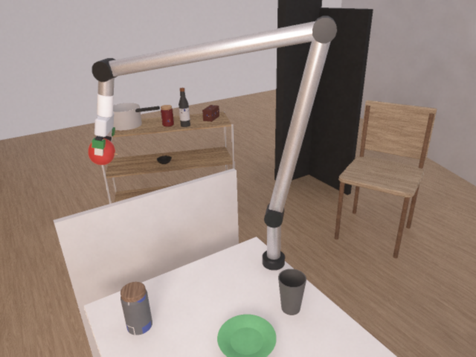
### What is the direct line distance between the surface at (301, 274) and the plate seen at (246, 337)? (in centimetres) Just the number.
22.2

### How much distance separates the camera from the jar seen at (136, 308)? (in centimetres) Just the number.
95.3

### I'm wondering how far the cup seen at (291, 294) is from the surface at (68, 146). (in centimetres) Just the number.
386.2

